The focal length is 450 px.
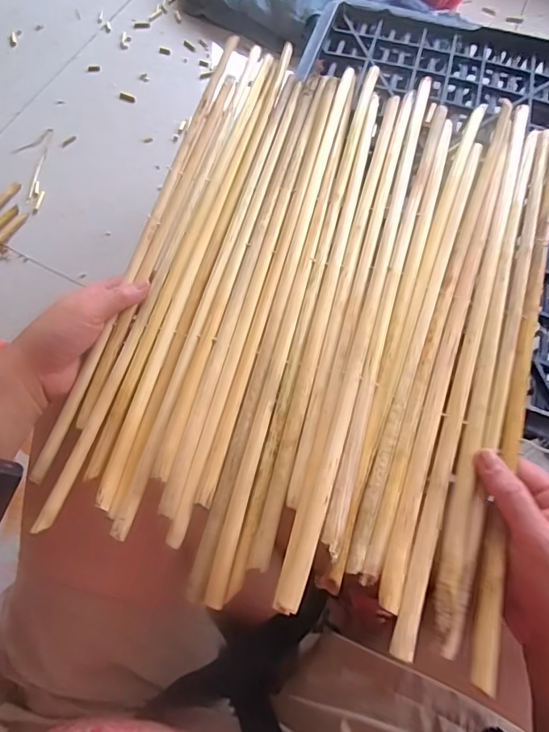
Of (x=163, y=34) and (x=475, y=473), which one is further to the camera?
(x=163, y=34)

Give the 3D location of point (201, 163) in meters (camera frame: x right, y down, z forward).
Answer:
(-0.071, -0.197, 0.404)

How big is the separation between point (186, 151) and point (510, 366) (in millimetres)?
329

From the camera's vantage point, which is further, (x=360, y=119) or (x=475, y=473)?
(x=360, y=119)

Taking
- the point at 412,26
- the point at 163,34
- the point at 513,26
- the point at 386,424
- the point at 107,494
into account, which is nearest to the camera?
the point at 107,494

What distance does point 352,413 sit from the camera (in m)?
0.345

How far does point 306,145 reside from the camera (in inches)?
16.68

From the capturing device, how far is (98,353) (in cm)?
35.7

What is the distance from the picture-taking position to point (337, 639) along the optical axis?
0.472m

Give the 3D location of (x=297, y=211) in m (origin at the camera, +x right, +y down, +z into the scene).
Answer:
(0.019, -0.146, 0.405)

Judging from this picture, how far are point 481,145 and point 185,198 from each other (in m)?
0.306

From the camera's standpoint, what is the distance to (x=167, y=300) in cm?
37.3

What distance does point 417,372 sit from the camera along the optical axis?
37.9 centimetres

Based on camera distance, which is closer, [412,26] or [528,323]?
[528,323]

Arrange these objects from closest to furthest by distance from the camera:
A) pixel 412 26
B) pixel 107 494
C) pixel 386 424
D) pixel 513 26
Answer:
pixel 107 494 < pixel 386 424 < pixel 412 26 < pixel 513 26

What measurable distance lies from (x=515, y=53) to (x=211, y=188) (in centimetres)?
43.7

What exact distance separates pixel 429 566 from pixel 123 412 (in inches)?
9.05

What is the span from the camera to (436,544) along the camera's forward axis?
34.1cm

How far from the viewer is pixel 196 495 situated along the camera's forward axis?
335 mm

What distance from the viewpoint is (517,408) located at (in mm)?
371

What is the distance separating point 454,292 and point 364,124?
201 millimetres

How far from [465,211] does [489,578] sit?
0.968ft

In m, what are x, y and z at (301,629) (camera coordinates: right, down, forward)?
(0.019, 0.251, 0.514)
